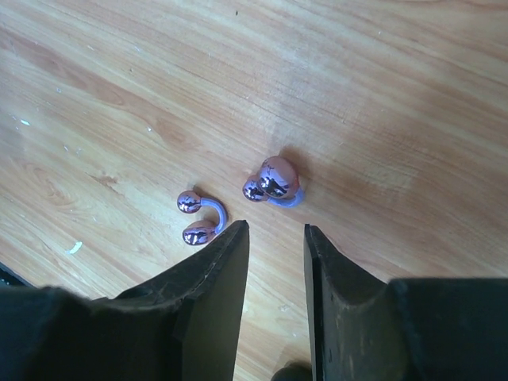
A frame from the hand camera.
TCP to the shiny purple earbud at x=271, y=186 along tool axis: 0.5 in.
